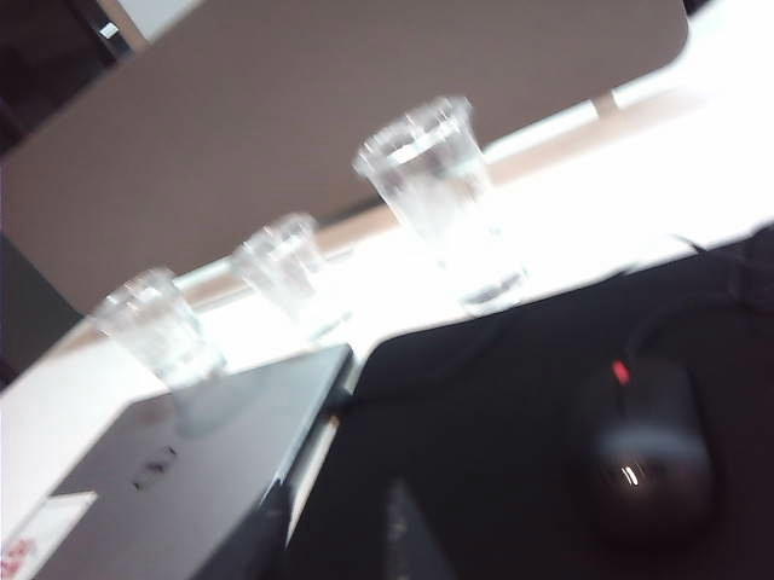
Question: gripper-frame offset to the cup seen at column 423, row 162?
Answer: right: 2.3 cm, down: 3.9 cm, forward: 29.8 cm

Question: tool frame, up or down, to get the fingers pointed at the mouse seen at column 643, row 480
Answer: down

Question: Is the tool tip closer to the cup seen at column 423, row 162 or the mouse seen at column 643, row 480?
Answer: mouse

